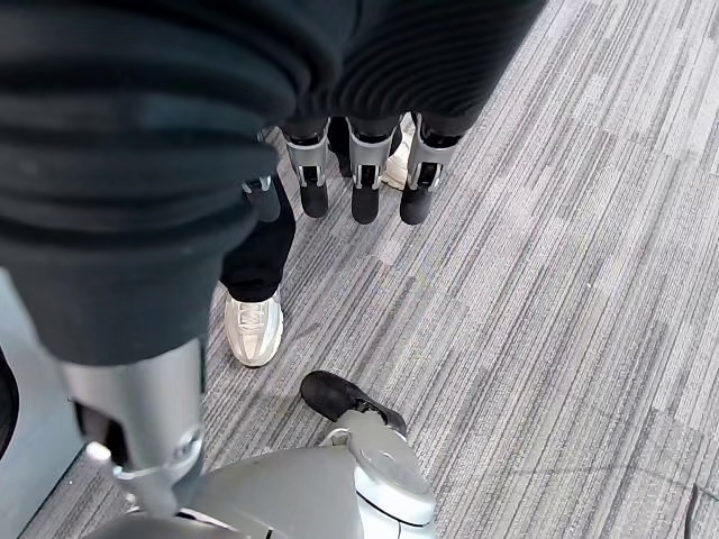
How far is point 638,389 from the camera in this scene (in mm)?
599

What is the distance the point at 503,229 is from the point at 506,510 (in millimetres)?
485

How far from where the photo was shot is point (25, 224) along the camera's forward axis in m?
0.043

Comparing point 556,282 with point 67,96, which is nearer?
point 67,96

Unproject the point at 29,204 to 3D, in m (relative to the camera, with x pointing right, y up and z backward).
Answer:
(-0.038, 0.010, -0.042)

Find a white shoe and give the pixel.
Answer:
(253, 326)

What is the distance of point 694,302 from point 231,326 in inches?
32.22

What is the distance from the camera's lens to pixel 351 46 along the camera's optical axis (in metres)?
0.069

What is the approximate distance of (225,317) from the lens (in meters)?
0.625

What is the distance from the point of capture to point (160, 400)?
66mm

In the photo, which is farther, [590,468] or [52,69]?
[590,468]

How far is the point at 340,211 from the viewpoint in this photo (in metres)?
0.720

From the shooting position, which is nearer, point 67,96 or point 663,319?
point 67,96

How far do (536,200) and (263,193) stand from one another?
0.638 metres

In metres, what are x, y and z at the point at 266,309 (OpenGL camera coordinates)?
(-0.129, -0.039, -0.599)

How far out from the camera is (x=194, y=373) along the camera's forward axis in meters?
0.073

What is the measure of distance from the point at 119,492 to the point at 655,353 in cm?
93.8

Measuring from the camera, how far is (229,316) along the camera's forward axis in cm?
61.3
